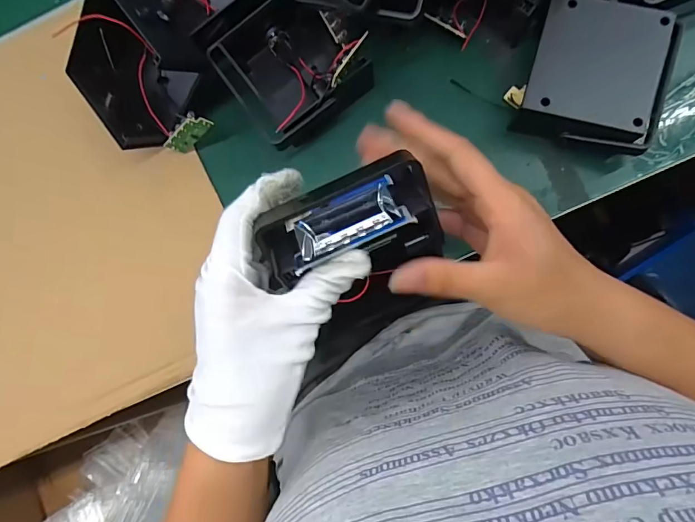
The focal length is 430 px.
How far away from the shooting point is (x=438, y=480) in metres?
0.200

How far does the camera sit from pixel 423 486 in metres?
0.200

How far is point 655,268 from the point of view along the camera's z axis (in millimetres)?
987

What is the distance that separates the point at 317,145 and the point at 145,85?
139mm

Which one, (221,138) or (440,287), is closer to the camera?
(440,287)

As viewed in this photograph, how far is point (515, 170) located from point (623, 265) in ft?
2.720

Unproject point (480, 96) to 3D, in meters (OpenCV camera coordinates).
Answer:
(0.102, -0.126, 0.333)

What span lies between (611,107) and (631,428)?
210mm

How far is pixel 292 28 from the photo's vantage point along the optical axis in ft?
1.134

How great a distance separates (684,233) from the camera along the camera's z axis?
3.134ft

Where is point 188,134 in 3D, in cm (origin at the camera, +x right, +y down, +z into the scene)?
(-12.2, -9.7, 33.3)

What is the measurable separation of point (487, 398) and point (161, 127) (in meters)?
0.305

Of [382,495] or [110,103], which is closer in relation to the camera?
[382,495]

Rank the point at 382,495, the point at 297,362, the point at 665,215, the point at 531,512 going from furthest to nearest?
the point at 665,215, the point at 297,362, the point at 382,495, the point at 531,512

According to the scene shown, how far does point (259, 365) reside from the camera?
21.5 cm

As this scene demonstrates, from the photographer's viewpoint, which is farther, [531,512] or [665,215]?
[665,215]

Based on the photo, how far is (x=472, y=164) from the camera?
222 mm

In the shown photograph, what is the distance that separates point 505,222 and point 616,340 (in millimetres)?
96

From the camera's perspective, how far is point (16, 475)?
2.177 feet

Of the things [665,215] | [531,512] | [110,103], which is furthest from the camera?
[665,215]

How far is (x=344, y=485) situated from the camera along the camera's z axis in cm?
21.5

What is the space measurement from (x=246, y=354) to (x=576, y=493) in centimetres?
15.5

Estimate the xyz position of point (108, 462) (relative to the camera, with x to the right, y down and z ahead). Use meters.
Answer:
(-0.376, 0.317, 0.683)
